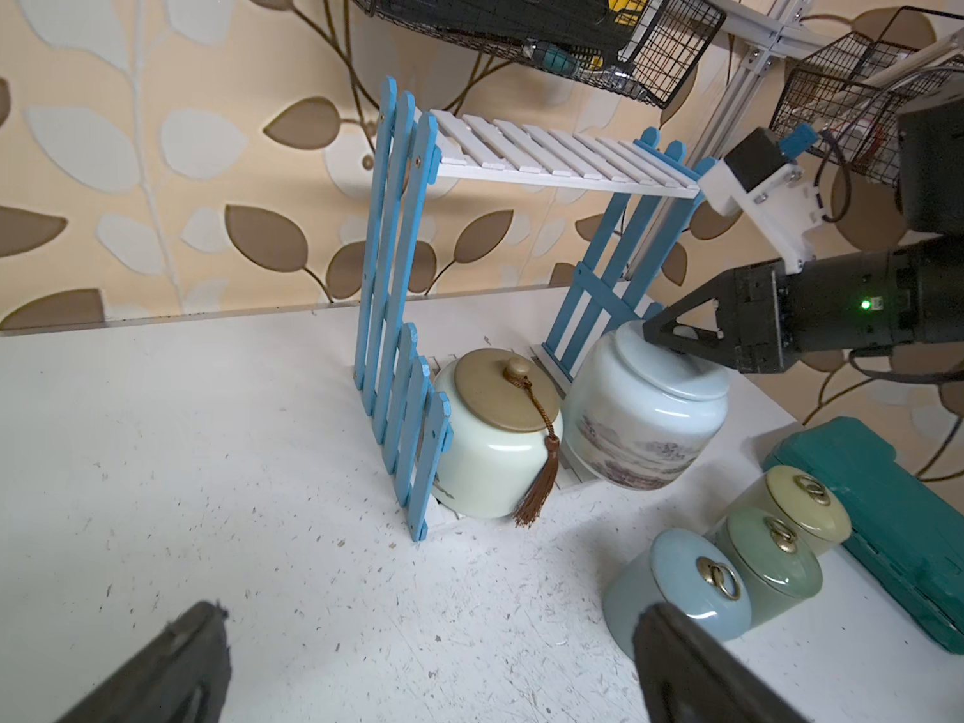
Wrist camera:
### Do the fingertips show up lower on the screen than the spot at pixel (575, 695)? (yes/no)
No

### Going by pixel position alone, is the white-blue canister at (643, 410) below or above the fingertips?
Above

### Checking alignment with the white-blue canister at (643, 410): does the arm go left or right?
right

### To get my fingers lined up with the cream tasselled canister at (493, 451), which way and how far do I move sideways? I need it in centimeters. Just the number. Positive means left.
-4.7

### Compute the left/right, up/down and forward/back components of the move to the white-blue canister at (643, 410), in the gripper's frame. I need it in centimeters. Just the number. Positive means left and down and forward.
-16.8, 8.9, 23.6

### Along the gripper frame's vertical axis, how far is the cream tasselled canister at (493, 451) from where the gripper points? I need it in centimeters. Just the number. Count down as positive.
11.8

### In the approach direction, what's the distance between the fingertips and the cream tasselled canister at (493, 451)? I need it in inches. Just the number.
8.9

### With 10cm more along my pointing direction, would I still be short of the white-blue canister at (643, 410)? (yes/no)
Yes

